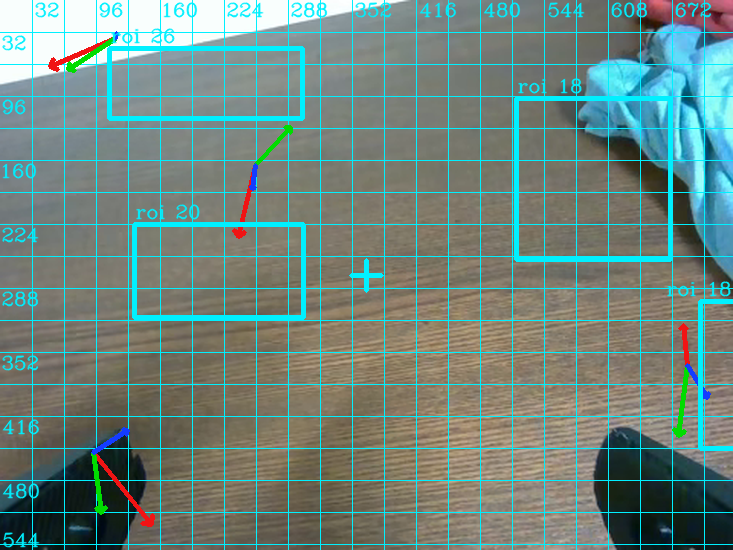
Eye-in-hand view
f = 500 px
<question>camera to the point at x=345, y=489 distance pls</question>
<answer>That's 212 millimetres.</answer>
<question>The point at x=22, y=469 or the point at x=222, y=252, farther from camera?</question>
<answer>My answer is the point at x=222, y=252.</answer>
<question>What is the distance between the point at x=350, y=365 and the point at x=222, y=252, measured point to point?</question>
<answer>Close to 126 millimetres.</answer>
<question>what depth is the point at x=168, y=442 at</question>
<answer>About 240 millimetres from the camera.</answer>
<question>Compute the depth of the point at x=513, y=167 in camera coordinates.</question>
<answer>334 millimetres, roughly.</answer>
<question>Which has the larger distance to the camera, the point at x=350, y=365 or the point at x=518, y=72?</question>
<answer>The point at x=518, y=72.</answer>
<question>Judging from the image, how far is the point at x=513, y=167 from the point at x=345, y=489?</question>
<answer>About 231 millimetres, straight-line.</answer>
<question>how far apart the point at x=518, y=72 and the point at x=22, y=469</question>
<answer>~434 millimetres</answer>
